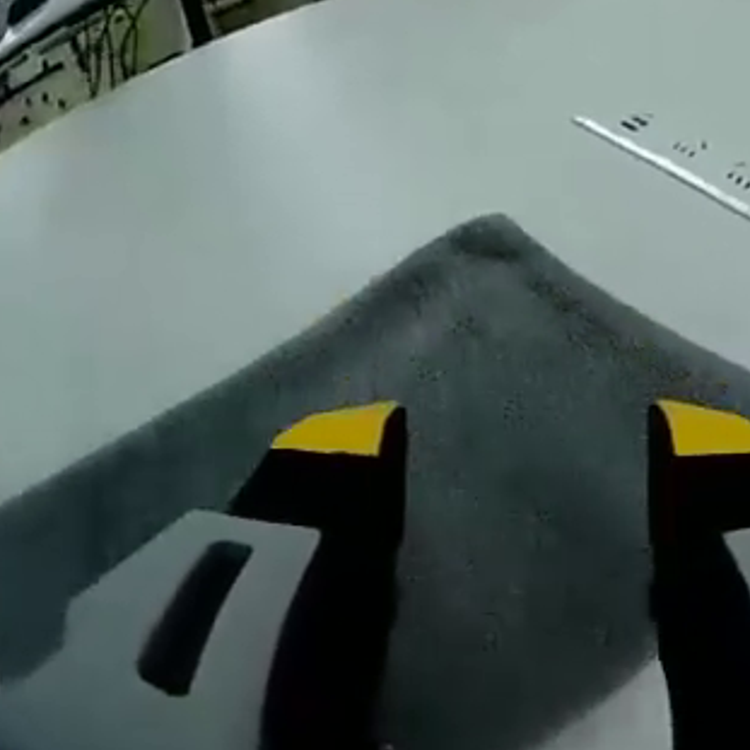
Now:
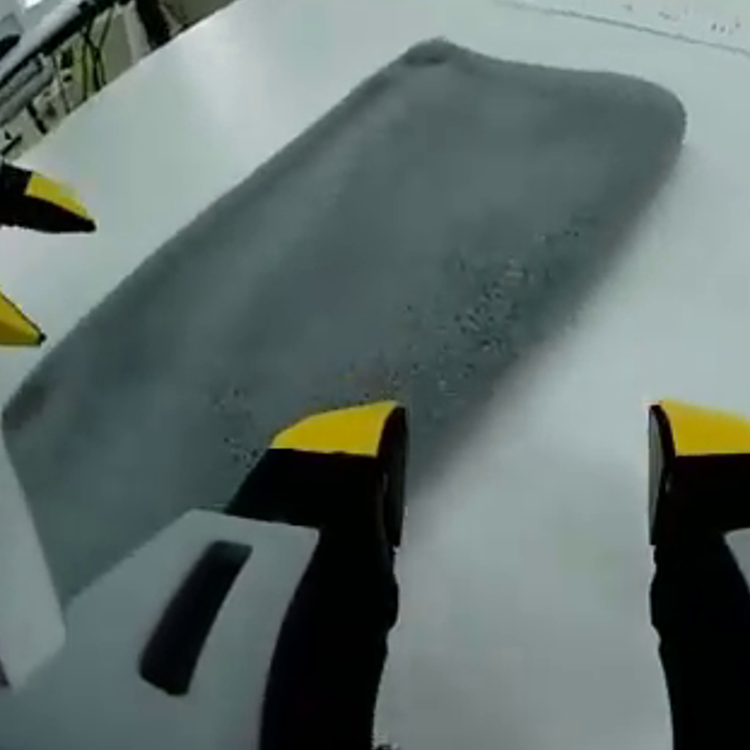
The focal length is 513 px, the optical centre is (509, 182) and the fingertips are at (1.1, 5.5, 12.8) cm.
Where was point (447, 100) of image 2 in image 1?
[506, 326]
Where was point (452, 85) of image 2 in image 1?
[514, 304]
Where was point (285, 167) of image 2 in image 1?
[296, 369]
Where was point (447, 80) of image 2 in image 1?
[509, 294]
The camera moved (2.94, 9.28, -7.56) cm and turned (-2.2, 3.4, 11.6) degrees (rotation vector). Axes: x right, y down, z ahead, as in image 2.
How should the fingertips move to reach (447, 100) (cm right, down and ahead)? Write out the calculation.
In image 1: (506, 326)
Lens distortion: small
With the camera's turn undone = (506, 326) rotated by (2.2, -3.4, -11.6) degrees = (503, 306)
Disparity in y = 306 - 100 = 206 px
Pixels from centre = 306 - 182 = 124 px
Depth = (focal length * move down - pixels from centre * move ahead) / disparity = (513 * 9.28 - 124 * (-7.56)) / 206 = (4760.64 - (-937.44)) / 206 = 5698.08 / 206 = 27.7 cm
Right of the camera = (x - centre x) * depth / focal length = (447 - 509) * 27.7 / 513 = -3.3 cm
Down from the camera = (y - centre y) * depth / focal length = (100 - 182) * 27.7 / 513 = -4.4 cm
From the fingertips = (right, down, depth) - fingertips = (-3.3, -4.4, 27.7) - (1.1, 5.5, 12.8) = (-4.4, -9.9, 14.9) cm
Is that point where the fingertips would close? no
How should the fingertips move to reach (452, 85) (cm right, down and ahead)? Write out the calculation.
In image 1: (514, 304)
Lens distortion: small
With the camera's turn undone = (514, 304) rotated by (2.2, -3.4, -11.6) degrees = (506, 283)
Disparity in y = 283 - 85 = 198 px
Pixels from centre = 283 - 182 = 101 px
Depth = (focal length * move down - pixels from centre * move ahead) / disparity = (513 * 9.28 - 101 * (-7.56)) / 198 = (4760.64 - (-763.56)) / 198 = 5524.2 / 198 = 27.9 cm
Right of the camera: about -3.2 cm
Down from the camera: about -5.4 cm
From the fingertips = (right, down, depth) - fingertips = (-3.2, -5.4, 27.9) - (1.1, 5.5, 12.8) = (-4.3, -10.9, 15.1) cm
Is that point where the fingertips would close? no
